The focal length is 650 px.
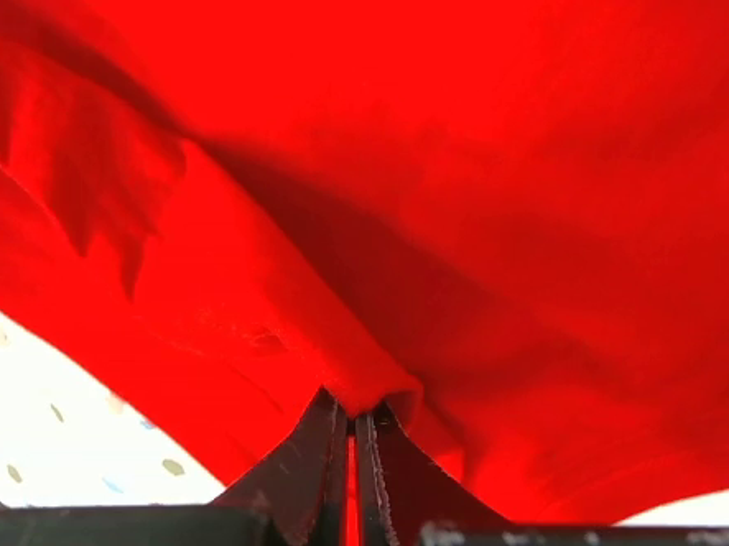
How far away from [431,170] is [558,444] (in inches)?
3.40

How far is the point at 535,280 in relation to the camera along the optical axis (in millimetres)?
162

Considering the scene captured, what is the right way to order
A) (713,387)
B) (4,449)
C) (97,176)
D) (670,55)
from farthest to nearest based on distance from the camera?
(4,449) > (97,176) > (713,387) > (670,55)

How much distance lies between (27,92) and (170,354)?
106 mm

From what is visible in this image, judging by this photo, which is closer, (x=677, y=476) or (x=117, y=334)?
(x=677, y=476)

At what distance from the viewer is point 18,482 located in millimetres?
385

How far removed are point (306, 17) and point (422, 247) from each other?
0.064 m

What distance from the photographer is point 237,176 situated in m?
0.189

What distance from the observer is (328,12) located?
15.9cm

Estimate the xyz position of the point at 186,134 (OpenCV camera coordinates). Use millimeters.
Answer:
(-52, -40, 192)

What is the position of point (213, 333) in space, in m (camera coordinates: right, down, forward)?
(-0.046, 0.018, 0.194)

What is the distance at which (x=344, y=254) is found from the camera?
7.24 inches

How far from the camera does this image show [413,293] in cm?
18.1

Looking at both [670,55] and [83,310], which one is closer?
[670,55]

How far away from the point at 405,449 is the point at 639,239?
0.080 m

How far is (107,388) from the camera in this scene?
27.5cm

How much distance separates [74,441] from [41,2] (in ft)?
0.718

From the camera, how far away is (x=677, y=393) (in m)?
0.160

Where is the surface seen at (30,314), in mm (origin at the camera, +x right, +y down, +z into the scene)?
(-144, 18, 276)

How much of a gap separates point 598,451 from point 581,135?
8.8 cm

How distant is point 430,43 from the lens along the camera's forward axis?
0.494 feet

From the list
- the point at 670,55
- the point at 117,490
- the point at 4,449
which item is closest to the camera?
the point at 670,55

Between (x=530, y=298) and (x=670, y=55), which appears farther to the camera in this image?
(x=530, y=298)
